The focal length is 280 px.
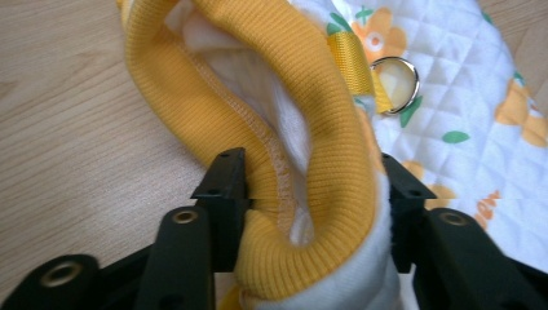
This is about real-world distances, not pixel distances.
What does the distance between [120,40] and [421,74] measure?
142 millimetres

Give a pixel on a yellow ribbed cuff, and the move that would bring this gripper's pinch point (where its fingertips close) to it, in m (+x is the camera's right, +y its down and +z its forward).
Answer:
(304, 109), offset (-0.001, -0.020, -0.037)

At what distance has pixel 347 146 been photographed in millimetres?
69

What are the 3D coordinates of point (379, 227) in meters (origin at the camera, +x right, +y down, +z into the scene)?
(0.024, 0.017, 0.065)

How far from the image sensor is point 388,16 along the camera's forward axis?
0.129 meters

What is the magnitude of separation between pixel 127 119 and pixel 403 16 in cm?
13.1

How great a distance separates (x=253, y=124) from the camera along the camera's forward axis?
0.310 ft

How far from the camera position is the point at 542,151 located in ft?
0.389

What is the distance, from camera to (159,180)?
0.362 feet

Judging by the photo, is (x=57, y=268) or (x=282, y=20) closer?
(x=57, y=268)

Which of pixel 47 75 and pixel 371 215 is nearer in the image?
pixel 371 215

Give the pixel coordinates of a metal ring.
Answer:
(396, 84)

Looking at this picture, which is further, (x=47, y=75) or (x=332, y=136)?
(x=47, y=75)

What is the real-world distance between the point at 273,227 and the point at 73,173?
8.5cm

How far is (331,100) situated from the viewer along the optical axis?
71 millimetres

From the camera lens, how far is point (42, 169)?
4.31 inches

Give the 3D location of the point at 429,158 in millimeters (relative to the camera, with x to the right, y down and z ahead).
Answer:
(56, 1, 101)

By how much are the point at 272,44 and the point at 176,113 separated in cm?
4.0

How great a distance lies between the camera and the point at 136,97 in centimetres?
12.4
